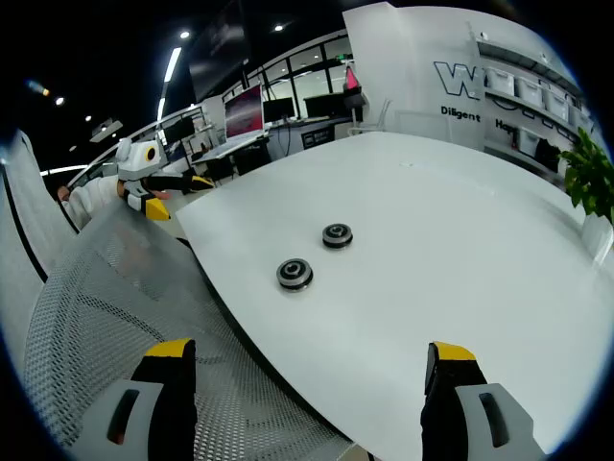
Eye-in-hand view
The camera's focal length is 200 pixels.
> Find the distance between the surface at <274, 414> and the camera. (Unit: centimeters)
13.3 cm from the camera.
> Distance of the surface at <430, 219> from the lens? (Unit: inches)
About 12.0 in from the camera.
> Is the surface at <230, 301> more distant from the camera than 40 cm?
nope
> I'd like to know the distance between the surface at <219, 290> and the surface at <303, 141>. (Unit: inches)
roughly 82.3 in
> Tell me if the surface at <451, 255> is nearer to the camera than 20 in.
yep
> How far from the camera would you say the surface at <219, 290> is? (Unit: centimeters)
Its depth is about 25.5 cm.
